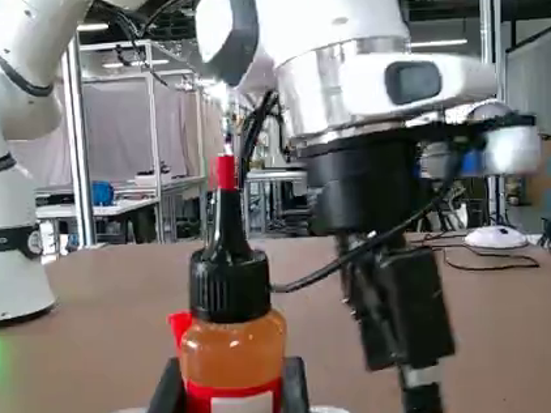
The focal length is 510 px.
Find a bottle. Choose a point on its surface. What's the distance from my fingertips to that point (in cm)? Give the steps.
Where the fingertips would meet: pixel (239, 378), depth ~ 15.6 cm
Bottle: pixel (231, 349), depth ~ 12.1 cm
Forward = object depth - fingertip depth = 12.1 - 15.6 = -3.5 cm
Right of the fingertips ~ 0.0 cm
Down from the fingertips ~ -1.9 cm
Straight-line distance = sqrt(forward**2 + right**2 + down**2) = sqrt((-3.5)**2 + 0.0**2 + (-1.9)**2) = 4.0 cm
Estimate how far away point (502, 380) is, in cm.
52.0
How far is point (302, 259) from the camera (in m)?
1.142
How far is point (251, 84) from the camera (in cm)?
33.9
